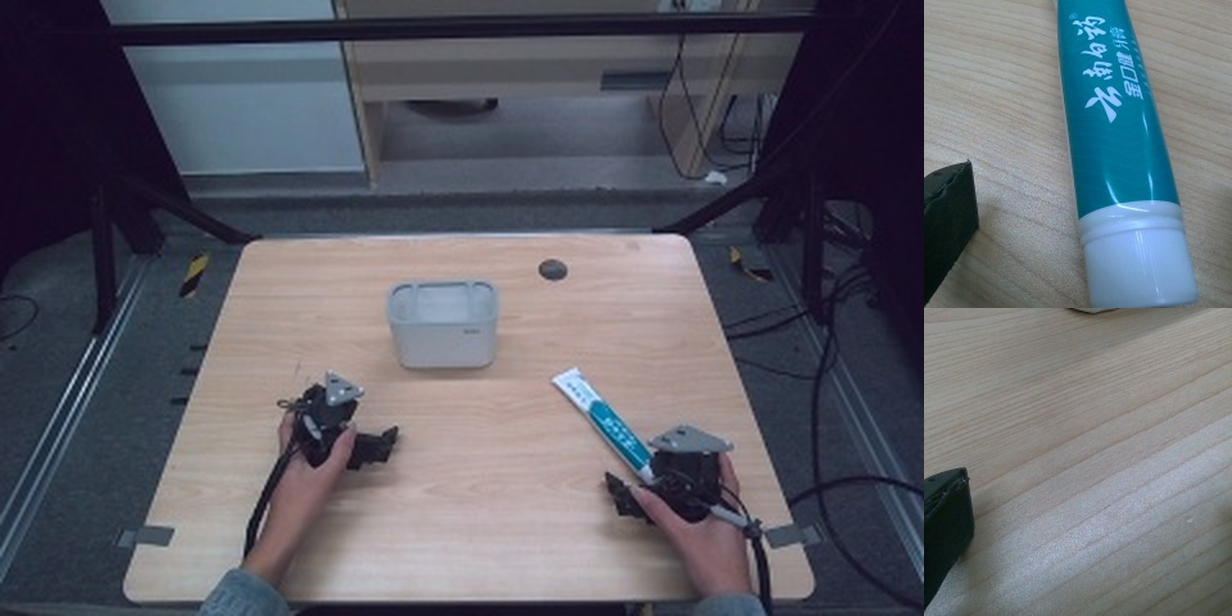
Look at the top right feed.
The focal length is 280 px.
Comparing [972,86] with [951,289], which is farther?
[972,86]

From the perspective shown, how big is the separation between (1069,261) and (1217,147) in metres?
0.073

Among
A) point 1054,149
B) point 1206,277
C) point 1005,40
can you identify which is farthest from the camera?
point 1005,40

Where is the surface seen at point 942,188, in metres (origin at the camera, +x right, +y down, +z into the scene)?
(-0.034, 0.009, 0.070)

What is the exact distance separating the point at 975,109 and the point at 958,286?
69 millimetres

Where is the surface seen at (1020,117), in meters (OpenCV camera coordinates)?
(-0.024, -0.015, 0.119)

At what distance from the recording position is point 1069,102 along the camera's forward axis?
3.82 inches

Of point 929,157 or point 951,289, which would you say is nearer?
point 951,289

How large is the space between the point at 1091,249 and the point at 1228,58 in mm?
114

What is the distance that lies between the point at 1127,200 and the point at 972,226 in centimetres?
5.2

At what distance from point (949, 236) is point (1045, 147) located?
2.02 inches

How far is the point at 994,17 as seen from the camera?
0.483 feet

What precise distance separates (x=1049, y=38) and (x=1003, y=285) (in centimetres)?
11.2

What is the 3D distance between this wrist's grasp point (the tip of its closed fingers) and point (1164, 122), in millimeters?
33

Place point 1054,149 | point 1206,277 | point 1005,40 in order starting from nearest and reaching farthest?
point 1206,277
point 1054,149
point 1005,40

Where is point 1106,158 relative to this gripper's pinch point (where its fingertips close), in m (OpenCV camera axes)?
(-0.003, -0.007, -0.033)

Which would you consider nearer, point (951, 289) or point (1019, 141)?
point (951, 289)

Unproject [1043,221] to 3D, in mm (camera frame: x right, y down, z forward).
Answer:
(-12, 24, 100)

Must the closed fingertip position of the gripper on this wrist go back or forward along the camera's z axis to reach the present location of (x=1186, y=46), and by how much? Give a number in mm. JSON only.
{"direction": "forward", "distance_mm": 22}

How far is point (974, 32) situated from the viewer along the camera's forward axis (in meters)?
0.142

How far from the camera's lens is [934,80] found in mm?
128

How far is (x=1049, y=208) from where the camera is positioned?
102 millimetres

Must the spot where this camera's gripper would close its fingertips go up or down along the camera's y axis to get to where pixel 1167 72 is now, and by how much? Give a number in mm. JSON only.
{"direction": "up", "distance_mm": 46}

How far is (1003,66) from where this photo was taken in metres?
0.131

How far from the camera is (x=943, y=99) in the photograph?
12.4cm

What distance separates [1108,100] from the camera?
0.089m

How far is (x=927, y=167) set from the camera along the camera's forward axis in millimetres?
110
